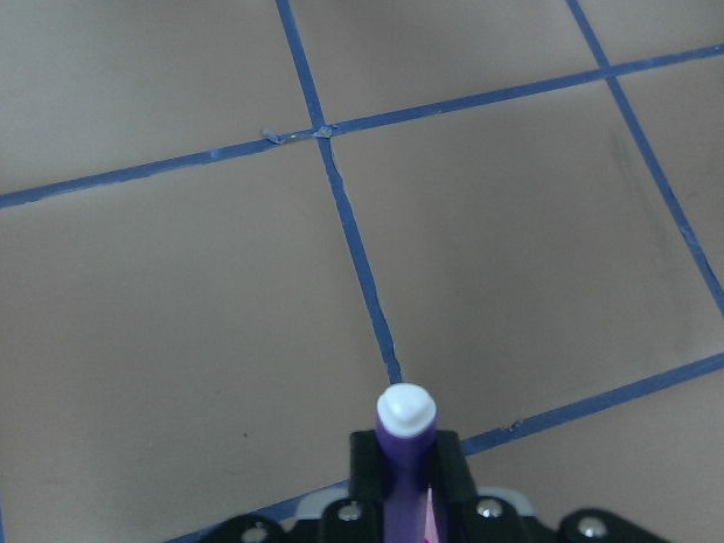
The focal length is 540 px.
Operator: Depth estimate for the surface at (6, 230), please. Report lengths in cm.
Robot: 35.2 cm
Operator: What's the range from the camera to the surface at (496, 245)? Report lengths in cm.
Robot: 38.5 cm
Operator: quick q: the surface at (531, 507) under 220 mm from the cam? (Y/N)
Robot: N
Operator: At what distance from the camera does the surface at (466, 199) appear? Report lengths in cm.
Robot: 39.3 cm
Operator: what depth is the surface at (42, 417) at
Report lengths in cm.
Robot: 32.1 cm
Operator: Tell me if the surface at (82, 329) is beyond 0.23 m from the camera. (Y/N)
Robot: Y
